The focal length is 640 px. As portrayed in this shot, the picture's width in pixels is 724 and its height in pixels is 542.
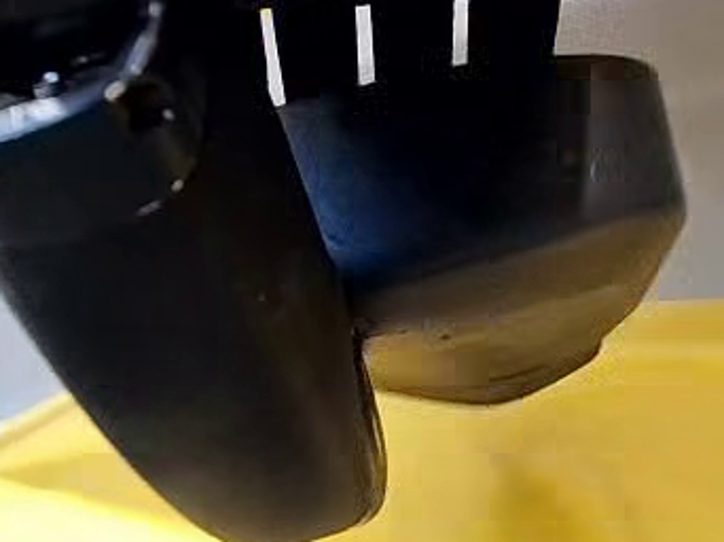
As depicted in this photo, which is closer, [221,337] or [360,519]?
[221,337]

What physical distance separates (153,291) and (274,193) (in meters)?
0.016

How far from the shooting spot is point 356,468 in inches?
3.42

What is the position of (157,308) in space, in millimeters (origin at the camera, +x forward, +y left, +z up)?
(64, 21, -4)

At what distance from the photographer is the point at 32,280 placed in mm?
61

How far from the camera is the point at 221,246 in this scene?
0.063m

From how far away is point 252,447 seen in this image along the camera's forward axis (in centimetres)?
7.7

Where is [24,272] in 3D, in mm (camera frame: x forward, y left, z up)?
(60, 33, 0)

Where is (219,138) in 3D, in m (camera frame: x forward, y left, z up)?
(0.061, 0.014, 0.013)

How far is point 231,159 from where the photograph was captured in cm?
6.3

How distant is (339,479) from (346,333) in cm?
2.0

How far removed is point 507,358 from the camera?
0.110 m

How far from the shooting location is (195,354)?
0.068m

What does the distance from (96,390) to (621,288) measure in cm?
7.2

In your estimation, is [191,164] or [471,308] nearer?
[191,164]

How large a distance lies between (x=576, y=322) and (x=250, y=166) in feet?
0.198

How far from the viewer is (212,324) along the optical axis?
67 millimetres

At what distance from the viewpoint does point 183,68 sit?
0.057m

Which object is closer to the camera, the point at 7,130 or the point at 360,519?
the point at 7,130
